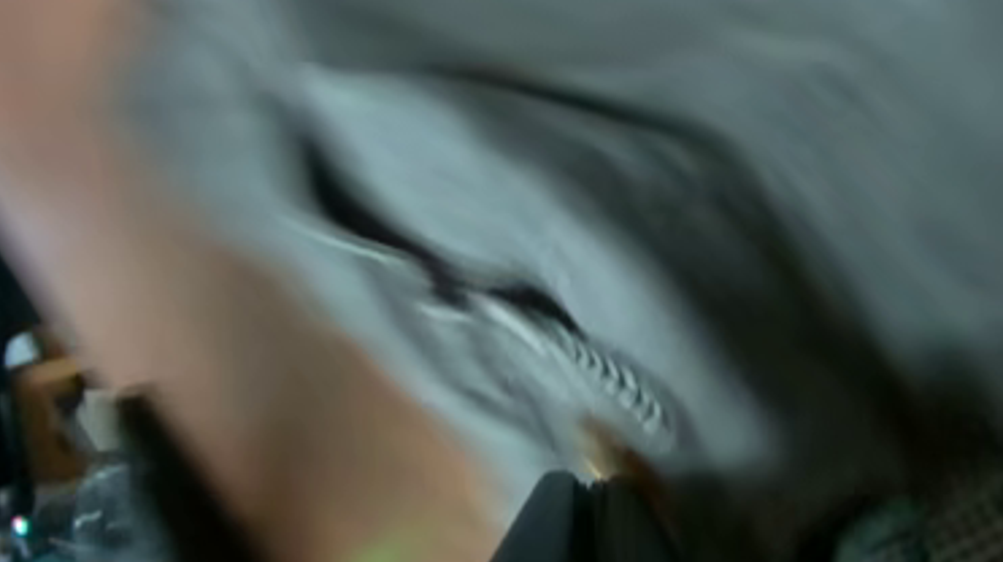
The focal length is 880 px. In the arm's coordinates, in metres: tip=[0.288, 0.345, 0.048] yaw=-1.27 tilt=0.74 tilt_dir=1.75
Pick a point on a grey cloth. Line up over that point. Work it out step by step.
Grey cloth: at (874, 41)
Where the gripper would land: (875, 308)
Error right in the image ≈ -0.007 m
Error up in the image ≈ 0.043 m
Image right, in the arm's axes = (cos(yaw), sin(yaw)) = (cos(-1.27), sin(-1.27)) = (0.296, -0.955)
Image up, in the arm's axes = (-sin(yaw), cos(yaw)) = (0.955, 0.296)
Move = error right * image right + error up * image up = -0.007 * (0.296, -0.955) + 0.043 * (0.955, 0.296) = (0.039, 0.019) m
Target = tip + move = (0.288, 0.345) + (0.039, 0.019) = (0.327, 0.364) m
Distance to move = sqrt(0.039^2 + 0.019^2) = 0.043 m
Already lined up (within 0.02 m)? 0.043 >= 0.02, so no
